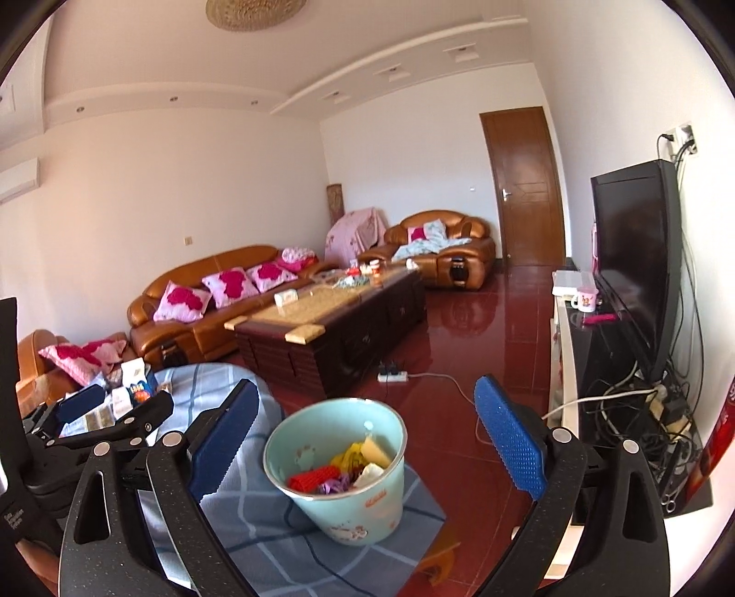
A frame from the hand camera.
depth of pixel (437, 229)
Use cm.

312.9 centimeters

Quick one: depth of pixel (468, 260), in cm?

262.5 centimeters

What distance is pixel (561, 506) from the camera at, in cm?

4.4 centimeters

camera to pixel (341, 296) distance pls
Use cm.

178.1 centimeters

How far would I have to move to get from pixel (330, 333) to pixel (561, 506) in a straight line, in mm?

1358 millimeters

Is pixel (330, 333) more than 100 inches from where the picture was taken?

nope

